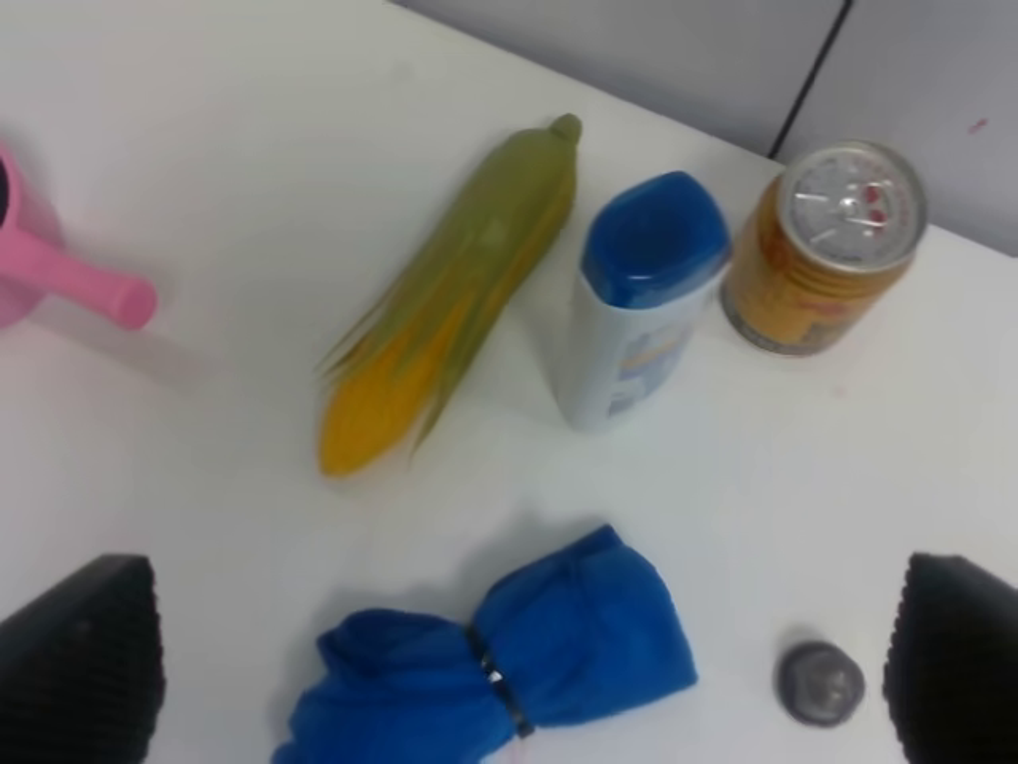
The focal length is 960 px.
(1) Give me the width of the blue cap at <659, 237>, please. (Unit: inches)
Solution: The breadth of the blue cap at <659, 237> is about 1.8 inches.
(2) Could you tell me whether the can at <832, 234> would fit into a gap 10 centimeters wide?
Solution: Yes
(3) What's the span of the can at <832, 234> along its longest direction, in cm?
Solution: The maximum extent of the can at <832, 234> is roughly 10.0 centimeters.
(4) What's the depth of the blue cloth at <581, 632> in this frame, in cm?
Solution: The blue cloth at <581, 632> lies at roughly 35.0 centimeters from the camera.
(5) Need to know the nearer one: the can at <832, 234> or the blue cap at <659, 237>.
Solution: For the can at <832, 234> versus the blue cap at <659, 237>, closer to the camera is the blue cap.
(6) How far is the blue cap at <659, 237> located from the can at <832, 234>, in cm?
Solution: The estimated distance from the can at <832, 234> to the blue cap at <659, 237> is 11.6 centimeters.
